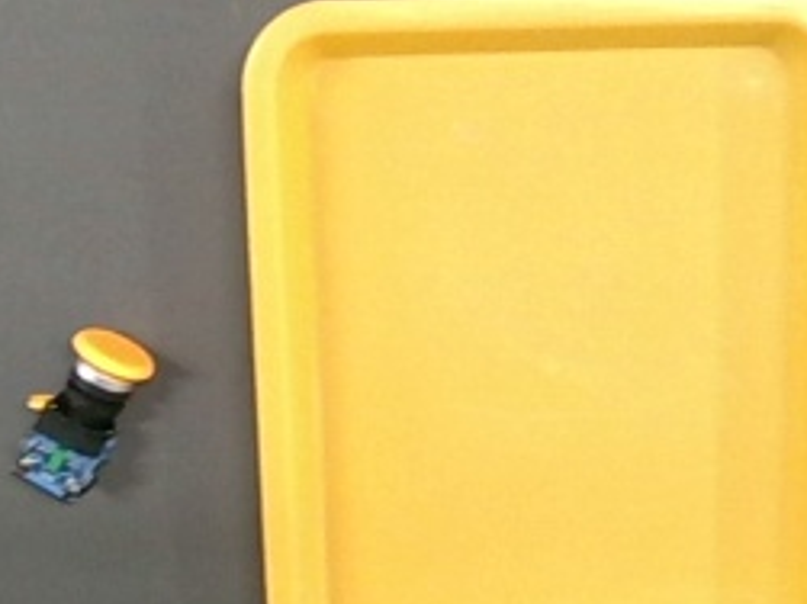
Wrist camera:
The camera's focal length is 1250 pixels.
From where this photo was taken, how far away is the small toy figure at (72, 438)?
About 22.8 in
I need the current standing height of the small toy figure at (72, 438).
About 1.1 in
